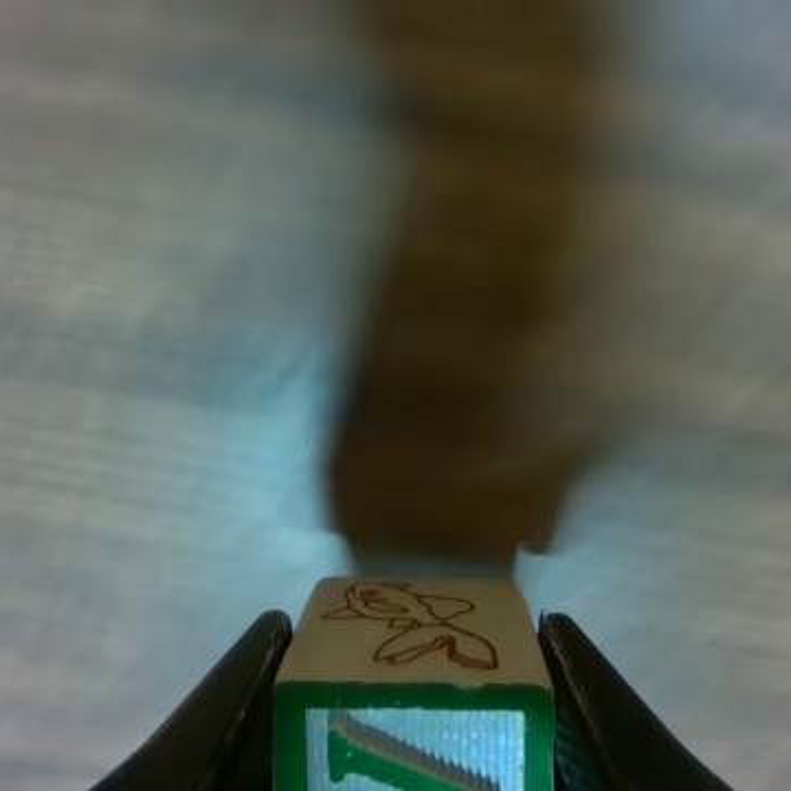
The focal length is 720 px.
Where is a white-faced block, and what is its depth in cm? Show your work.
Location: (414, 695)
Edge pixels: (277, 684), (550, 684)
Size in the image = 550 − 277 = 273 px
Real size ≈ 2.9 cm
Distance = focal length × real size ÷ size in the image = 720 × 2.9 ÷ 273 = 7.6 cm
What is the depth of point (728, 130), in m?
0.08
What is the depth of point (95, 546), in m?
0.12
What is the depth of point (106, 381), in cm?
10.0
